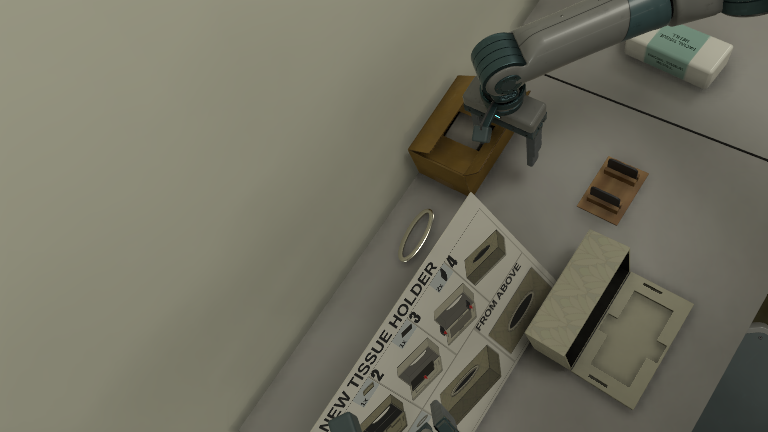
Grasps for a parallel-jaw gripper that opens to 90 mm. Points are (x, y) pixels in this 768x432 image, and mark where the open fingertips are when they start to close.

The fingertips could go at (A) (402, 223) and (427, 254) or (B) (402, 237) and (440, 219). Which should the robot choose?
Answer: A

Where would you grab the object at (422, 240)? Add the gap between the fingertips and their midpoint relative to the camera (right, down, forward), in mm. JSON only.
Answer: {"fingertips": [[401, 229], [431, 241]], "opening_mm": 69, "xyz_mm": [66, 40, 1147]}

